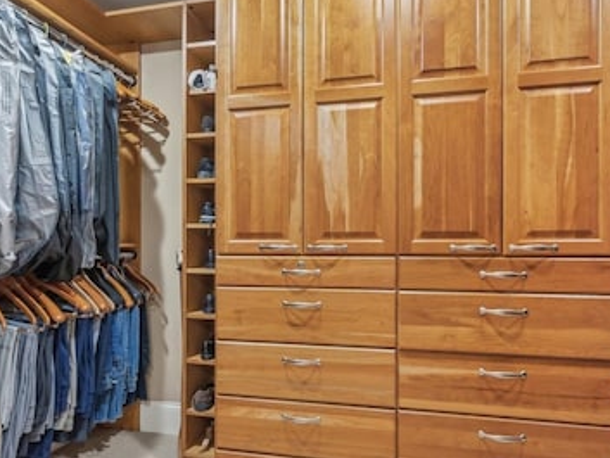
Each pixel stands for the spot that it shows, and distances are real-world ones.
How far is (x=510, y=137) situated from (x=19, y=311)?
6.80 ft

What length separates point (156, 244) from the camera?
9.47ft

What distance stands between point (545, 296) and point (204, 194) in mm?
1710

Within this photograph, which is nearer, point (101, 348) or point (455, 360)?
point (455, 360)

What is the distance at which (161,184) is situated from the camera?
289 centimetres

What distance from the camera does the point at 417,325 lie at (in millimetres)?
1772

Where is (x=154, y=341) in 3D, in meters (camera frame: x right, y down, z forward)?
(-0.92, 0.69, 2.84)

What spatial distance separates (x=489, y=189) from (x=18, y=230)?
5.77 feet

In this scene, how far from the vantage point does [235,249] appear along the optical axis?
1958 millimetres

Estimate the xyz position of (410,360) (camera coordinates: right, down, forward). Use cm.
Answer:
(39, 49, 177)

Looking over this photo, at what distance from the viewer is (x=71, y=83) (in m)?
2.06

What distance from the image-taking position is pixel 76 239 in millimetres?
2037

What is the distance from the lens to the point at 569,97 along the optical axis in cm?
169

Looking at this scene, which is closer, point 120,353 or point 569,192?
point 569,192

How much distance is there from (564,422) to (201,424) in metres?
1.71

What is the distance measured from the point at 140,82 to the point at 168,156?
50 centimetres

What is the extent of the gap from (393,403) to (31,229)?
1.52 m

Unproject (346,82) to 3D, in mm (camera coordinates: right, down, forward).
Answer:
(159, -568, 1884)

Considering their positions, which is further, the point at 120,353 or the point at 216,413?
the point at 120,353

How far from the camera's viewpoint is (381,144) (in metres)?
1.83

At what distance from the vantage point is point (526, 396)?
5.51 ft
